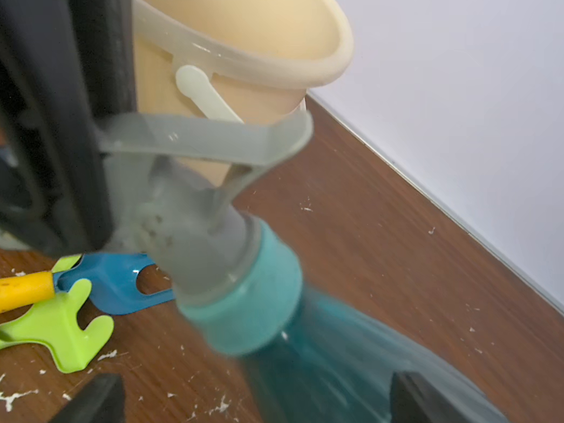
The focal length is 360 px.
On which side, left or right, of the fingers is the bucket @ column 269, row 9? Right
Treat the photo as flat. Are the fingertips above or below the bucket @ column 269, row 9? Below
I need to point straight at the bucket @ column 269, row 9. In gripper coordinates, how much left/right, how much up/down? Right: 2.3 cm, up: 7.3 cm
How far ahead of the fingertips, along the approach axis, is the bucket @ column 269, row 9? 31.8 cm
